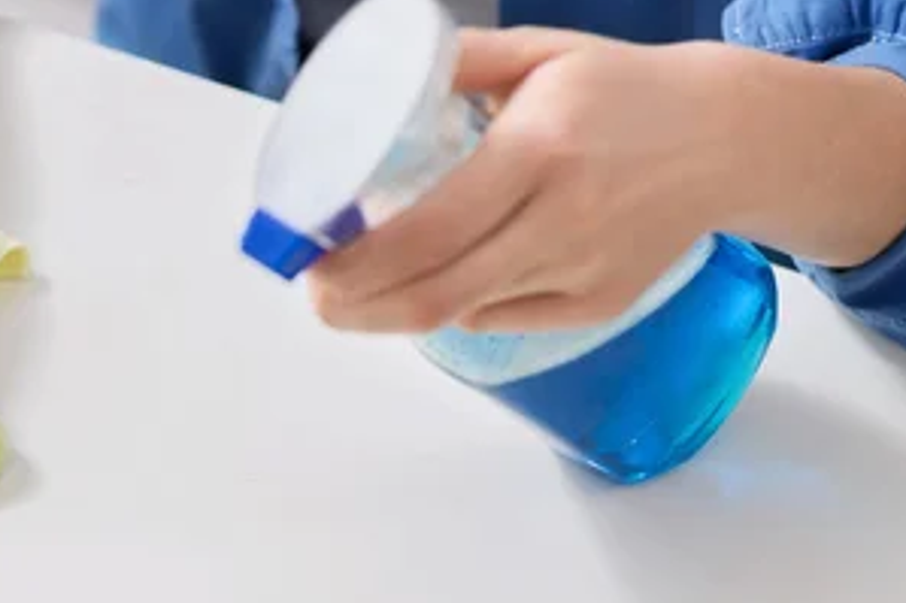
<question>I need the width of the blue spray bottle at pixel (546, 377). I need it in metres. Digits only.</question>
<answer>0.092</answer>
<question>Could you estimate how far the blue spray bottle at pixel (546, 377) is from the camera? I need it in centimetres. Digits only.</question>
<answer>121.2</answer>
